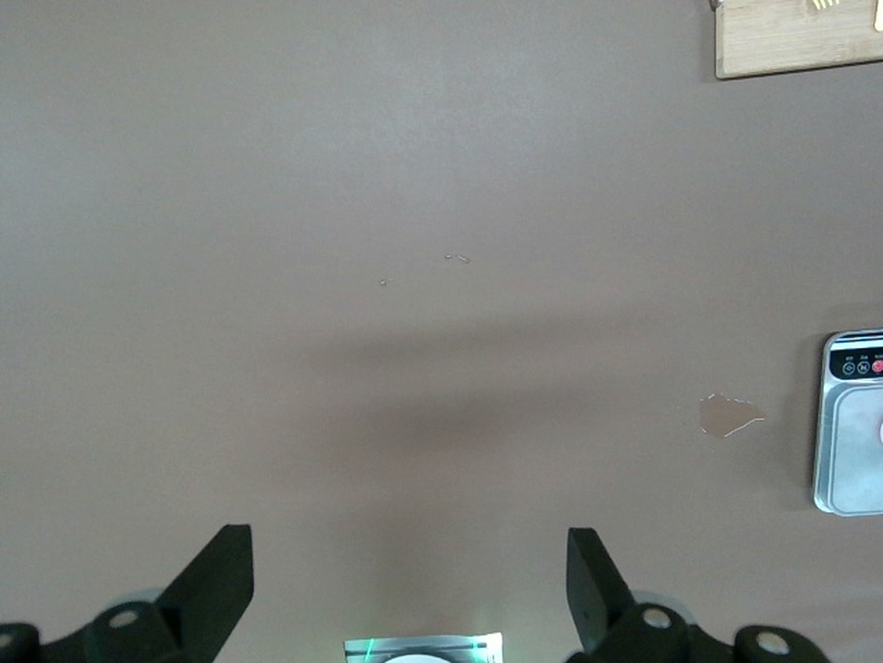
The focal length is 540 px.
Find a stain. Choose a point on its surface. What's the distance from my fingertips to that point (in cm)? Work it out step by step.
Where the fingertips would meet: at (412, 540), depth ≈ 16.4 cm
Stain: at (725, 415), depth ≈ 57.7 cm
Ahead = object depth - fingertip depth = 57.7 - 16.4 = 41.3 cm
Right of the fingertips ≈ 31.3 cm
Down from the fingertips ≈ 2.2 cm
Straight-line distance = sqrt(ahead^2 + right^2 + down^2) = sqrt(41.3^2 + 31.3^2 + 2.2^2) = 51.9 cm
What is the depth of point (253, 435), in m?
0.596
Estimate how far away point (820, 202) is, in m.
0.522
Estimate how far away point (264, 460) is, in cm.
60.3
